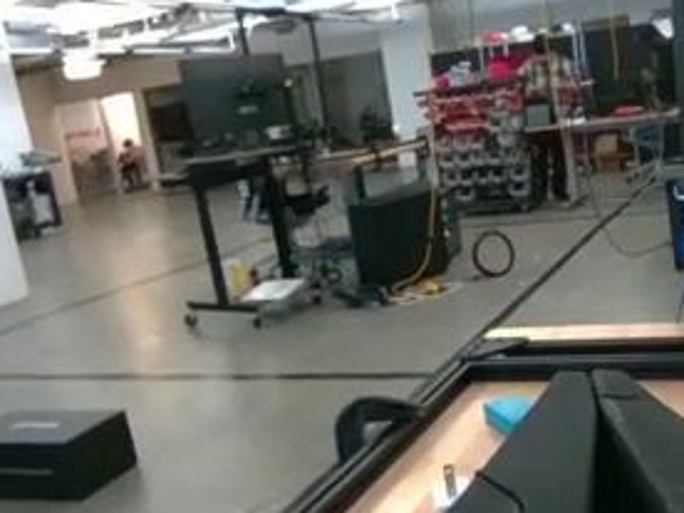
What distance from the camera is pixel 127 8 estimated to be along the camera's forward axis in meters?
5.659

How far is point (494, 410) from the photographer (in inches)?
27.99

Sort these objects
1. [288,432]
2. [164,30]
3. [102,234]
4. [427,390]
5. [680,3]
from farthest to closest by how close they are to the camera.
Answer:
[102,234]
[164,30]
[288,432]
[680,3]
[427,390]

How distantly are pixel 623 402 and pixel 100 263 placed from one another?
611.1 centimetres

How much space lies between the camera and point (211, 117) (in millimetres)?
4021

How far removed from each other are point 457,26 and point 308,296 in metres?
2.058

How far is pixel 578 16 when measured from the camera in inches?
197.15

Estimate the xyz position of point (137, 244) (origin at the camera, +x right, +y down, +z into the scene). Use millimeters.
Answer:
(-1389, -84, 6100)

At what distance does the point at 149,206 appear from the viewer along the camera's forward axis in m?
6.370

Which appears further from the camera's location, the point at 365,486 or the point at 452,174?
the point at 452,174

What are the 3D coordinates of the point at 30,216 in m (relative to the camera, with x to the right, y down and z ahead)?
(-2.080, -0.270, 6.105)

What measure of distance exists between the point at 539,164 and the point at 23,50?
11.388 feet

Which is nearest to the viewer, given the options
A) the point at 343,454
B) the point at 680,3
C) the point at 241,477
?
the point at 343,454

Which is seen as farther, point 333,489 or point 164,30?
point 164,30

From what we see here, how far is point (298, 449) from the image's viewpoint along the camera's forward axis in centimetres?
277.8

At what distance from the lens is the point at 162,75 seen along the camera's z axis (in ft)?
19.293

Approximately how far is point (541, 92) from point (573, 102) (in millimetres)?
216

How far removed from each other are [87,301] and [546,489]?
5772 millimetres

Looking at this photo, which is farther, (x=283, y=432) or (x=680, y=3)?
(x=283, y=432)

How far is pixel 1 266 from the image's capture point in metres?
5.518

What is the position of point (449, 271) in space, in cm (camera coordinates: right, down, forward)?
(63.0, 8.7, 461.3)

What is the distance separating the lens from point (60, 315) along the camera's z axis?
5396 millimetres

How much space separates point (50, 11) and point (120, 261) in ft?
5.535
